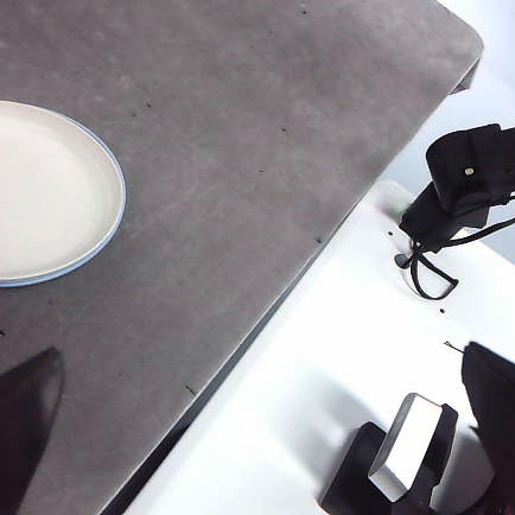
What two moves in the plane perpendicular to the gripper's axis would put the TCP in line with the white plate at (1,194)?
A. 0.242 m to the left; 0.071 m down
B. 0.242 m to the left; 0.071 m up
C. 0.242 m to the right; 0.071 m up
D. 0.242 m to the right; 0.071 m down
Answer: A.
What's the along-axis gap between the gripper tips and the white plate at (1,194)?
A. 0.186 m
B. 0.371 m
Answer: B.
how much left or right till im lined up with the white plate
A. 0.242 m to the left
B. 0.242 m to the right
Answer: A.
